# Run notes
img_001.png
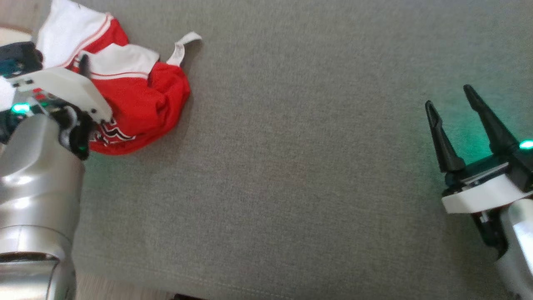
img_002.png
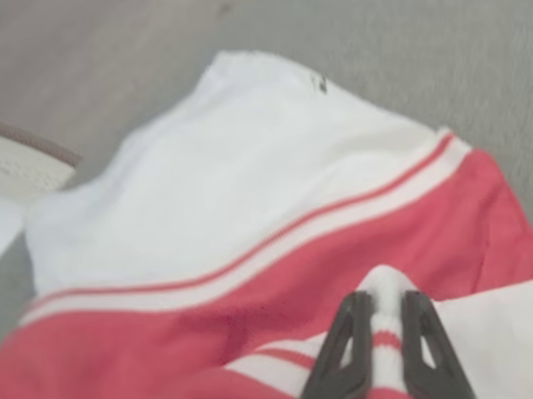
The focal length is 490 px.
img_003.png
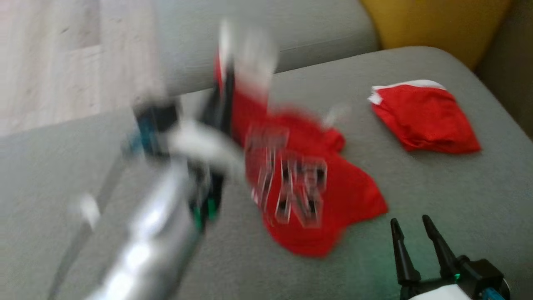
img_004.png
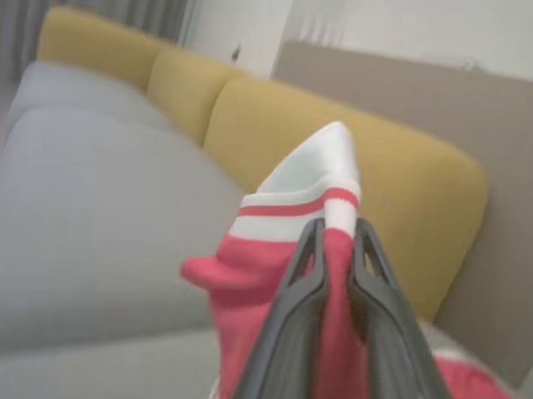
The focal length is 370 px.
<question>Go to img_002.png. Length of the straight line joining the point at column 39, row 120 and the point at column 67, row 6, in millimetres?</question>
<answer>About 292 mm.</answer>
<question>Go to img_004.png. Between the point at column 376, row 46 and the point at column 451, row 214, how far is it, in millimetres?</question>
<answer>Best guess: 1156 mm.</answer>
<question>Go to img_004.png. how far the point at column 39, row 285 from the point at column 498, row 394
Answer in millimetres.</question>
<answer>Approximately 602 mm.</answer>
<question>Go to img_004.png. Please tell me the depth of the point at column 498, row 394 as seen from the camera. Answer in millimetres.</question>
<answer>About 416 mm from the camera.</answer>
